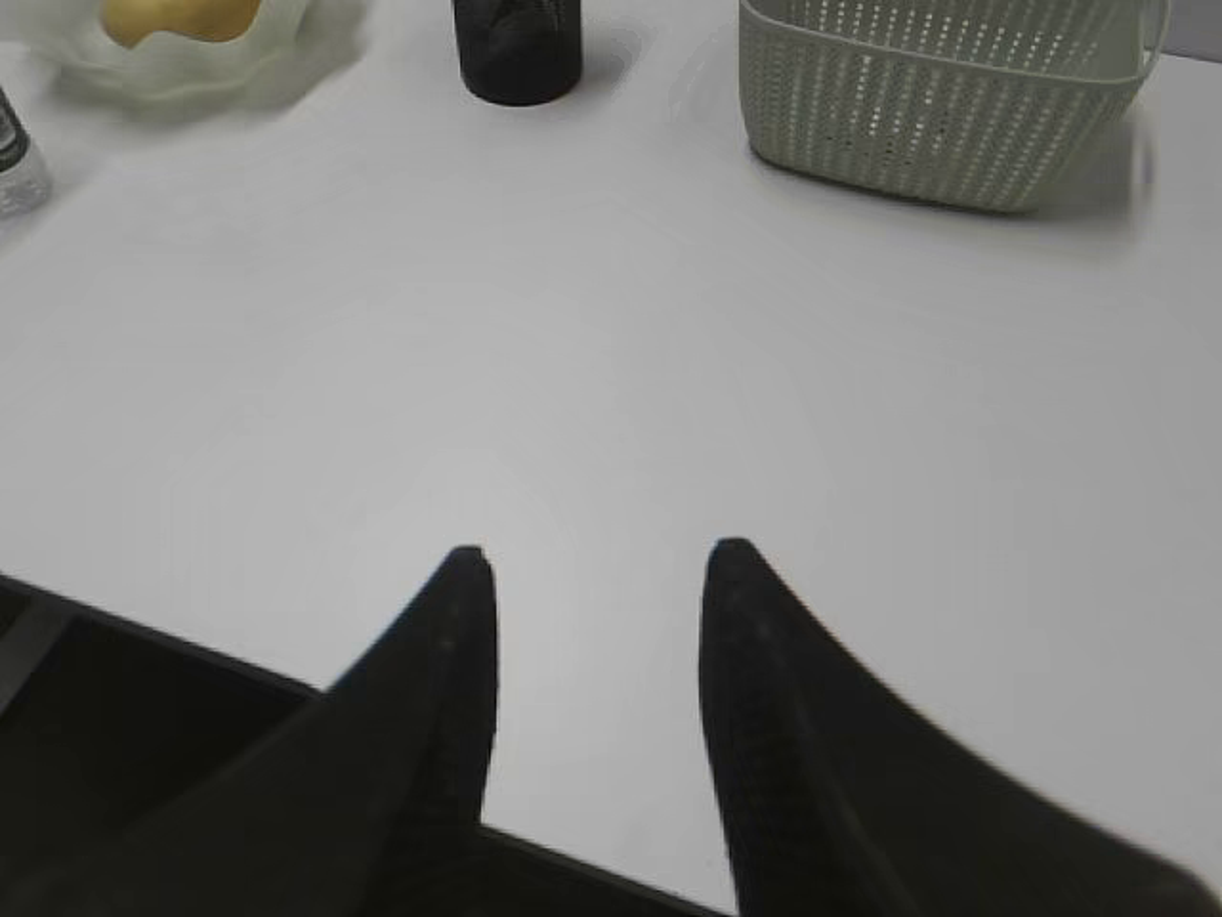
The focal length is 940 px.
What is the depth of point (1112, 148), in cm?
54.6
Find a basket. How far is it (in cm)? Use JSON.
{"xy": [936, 94], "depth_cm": 45.4}
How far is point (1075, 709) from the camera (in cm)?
34.2
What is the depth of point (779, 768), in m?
0.08
